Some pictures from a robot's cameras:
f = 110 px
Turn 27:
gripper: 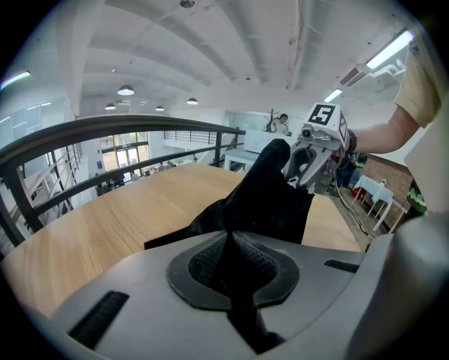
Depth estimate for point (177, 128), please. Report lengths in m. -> I'd estimate 0.57 m.
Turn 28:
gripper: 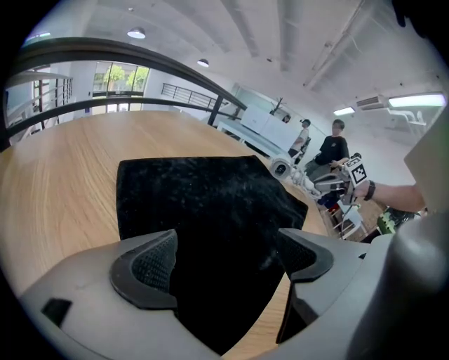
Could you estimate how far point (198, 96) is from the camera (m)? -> The camera is 4.82 m from point (198, 96).
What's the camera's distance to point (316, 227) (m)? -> It's about 0.23 m away.
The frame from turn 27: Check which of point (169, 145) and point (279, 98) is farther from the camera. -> It would be point (169, 145).
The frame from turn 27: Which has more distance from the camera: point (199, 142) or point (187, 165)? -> Point (199, 142) is farther.
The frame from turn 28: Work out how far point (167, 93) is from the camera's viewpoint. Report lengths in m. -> I'd say 5.01 m.
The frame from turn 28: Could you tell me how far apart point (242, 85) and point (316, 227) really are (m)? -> roughly 6.23 m
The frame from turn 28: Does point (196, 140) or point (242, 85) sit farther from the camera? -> Point (242, 85) is the farther one.
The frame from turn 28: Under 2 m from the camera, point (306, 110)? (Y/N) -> N
